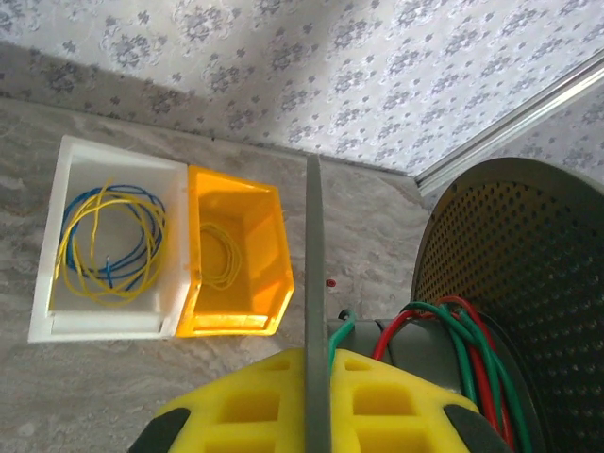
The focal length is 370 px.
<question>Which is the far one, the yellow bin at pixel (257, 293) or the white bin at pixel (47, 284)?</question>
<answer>yellow bin</answer>
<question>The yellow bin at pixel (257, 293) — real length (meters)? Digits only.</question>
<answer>0.183</answer>
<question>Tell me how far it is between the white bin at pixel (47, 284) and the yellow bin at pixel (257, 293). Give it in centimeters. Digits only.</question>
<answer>23.3</answer>
